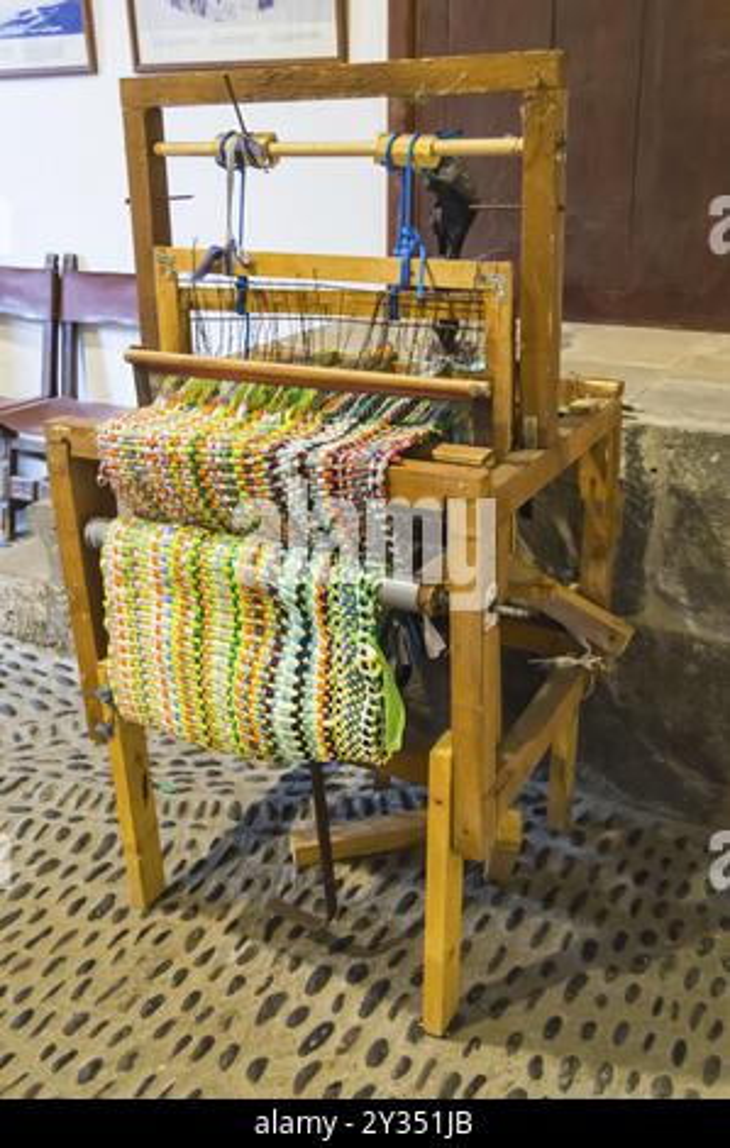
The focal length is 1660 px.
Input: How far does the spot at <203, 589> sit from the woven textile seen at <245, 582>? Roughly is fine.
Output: About 0.1 metres, straight-line.
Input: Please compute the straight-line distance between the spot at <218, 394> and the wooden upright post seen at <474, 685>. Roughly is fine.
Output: Roughly 0.7 metres.
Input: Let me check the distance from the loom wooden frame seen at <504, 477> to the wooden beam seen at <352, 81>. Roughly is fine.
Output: Looks like 0.7 metres.
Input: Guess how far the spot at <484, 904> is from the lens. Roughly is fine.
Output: Its depth is about 3.2 metres.
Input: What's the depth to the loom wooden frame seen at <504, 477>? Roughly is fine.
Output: Approximately 2.5 metres.
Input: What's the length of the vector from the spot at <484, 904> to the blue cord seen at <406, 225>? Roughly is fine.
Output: Estimated: 1.3 metres.
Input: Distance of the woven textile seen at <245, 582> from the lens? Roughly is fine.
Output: 2.6 metres, roughly.
